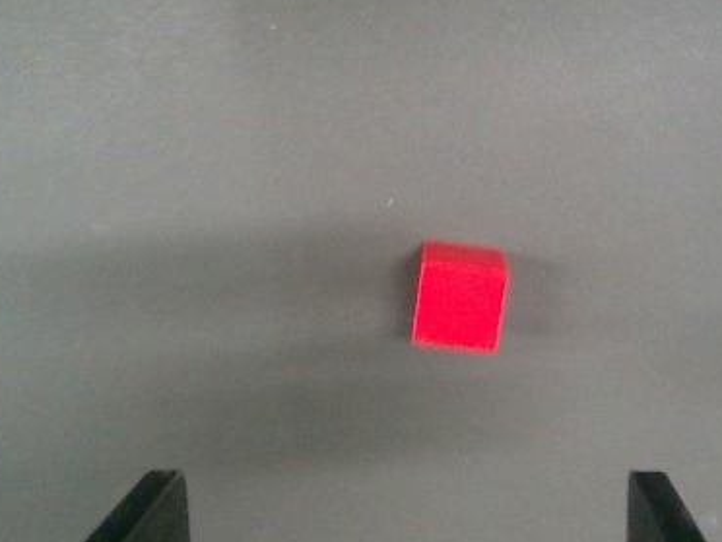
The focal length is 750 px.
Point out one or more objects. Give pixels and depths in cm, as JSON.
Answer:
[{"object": "red cube", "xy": [460, 300], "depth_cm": 30.2}]

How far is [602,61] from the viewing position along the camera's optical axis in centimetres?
30.0

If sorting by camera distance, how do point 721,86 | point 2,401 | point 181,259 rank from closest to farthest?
point 721,86
point 181,259
point 2,401

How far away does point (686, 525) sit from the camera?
123mm

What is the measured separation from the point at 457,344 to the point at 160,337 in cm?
13.6

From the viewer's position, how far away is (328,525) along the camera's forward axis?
36.5 cm

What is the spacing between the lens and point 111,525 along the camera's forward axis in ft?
0.440

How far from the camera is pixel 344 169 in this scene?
322mm

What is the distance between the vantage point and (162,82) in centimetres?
32.1

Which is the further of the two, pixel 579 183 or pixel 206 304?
pixel 206 304

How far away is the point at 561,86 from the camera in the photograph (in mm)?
304

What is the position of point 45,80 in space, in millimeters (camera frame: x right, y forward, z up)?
(-131, 326, 80)

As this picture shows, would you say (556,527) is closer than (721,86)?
No

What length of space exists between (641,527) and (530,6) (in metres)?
0.226

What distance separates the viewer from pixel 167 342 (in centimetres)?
35.0

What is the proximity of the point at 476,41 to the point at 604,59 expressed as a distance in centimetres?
5.4

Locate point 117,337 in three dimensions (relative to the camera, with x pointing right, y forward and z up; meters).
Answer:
(-0.108, 0.351, -0.029)

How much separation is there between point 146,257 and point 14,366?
0.082m
